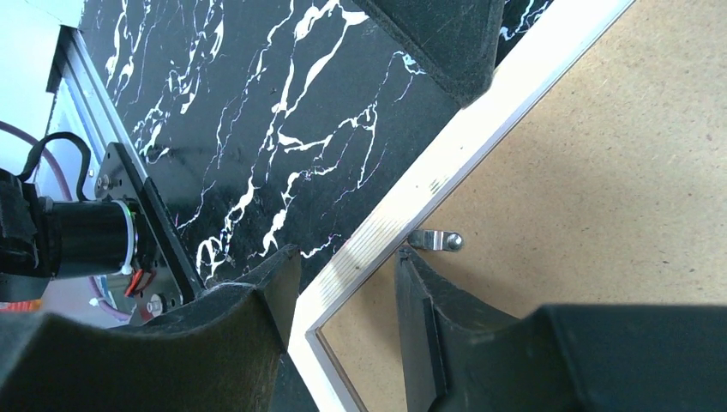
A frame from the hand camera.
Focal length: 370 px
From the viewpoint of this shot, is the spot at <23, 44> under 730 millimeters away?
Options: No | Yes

Yes

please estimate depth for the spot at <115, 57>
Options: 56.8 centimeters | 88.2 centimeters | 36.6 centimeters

36.6 centimeters

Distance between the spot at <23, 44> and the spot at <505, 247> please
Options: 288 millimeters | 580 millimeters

580 millimeters

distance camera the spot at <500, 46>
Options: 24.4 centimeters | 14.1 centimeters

14.1 centimeters

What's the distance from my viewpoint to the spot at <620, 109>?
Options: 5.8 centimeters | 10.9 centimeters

10.9 centimeters

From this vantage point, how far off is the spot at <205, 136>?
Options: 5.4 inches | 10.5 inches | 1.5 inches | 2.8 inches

10.5 inches

